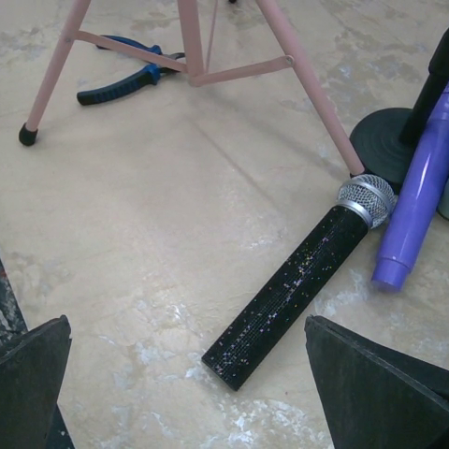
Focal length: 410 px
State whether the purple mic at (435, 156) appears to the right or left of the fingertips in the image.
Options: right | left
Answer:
right
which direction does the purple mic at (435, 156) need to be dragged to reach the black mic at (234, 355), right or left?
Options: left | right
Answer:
left
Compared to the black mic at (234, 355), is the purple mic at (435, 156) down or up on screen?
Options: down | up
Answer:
up
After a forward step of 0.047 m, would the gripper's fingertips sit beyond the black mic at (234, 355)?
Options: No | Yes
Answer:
No
